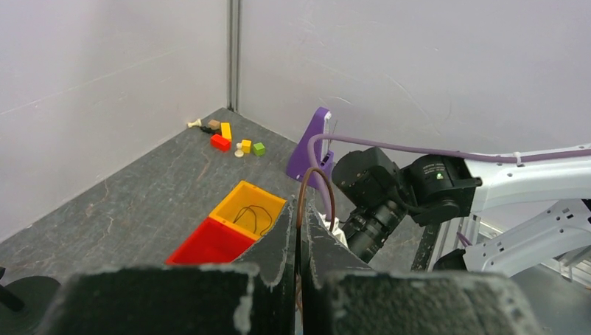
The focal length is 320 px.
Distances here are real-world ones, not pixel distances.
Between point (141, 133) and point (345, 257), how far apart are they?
82.7 cm

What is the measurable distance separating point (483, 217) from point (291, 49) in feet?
2.244

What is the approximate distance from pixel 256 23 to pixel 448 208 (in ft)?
2.349

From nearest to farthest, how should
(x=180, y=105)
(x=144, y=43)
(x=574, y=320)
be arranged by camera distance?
(x=574, y=320), (x=144, y=43), (x=180, y=105)

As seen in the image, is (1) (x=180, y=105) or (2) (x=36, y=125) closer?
(2) (x=36, y=125)

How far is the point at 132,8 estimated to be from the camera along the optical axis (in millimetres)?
634

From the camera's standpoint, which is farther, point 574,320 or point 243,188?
point 243,188

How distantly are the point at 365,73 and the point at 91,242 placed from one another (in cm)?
70.9

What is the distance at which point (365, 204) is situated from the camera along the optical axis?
402mm

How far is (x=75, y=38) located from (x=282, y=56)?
47.8cm

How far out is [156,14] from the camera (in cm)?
68.6

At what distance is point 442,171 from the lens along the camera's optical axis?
0.386 metres

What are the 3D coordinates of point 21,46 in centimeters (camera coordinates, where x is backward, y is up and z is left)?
(-50.9, 19.1, 43.4)

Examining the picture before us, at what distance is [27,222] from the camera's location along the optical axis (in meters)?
0.644

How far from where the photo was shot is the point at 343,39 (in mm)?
764

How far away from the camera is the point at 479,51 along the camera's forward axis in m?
0.631

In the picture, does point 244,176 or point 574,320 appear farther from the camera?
point 244,176

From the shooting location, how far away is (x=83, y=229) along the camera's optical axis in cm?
65.5

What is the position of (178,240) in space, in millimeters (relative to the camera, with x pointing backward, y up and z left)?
(-669, -152, 244)

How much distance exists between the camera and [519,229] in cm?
48.6

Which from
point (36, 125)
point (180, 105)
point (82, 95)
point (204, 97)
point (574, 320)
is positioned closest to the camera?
point (574, 320)

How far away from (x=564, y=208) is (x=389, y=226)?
263 mm

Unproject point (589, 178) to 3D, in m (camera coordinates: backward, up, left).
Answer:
(-0.355, -0.012, -0.340)
